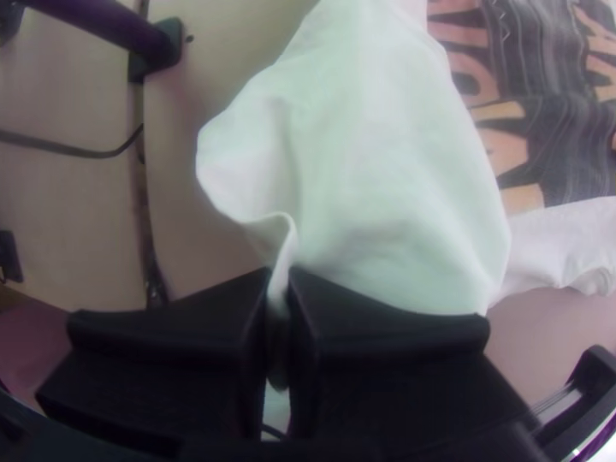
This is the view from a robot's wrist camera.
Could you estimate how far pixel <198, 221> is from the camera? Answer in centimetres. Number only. 21.0
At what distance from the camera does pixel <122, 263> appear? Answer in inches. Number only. 9.0
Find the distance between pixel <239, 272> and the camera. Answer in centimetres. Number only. 21.5
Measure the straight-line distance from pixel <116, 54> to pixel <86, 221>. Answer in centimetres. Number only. 16.3
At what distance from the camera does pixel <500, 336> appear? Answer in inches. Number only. 8.2
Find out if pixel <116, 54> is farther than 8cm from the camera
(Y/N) Y
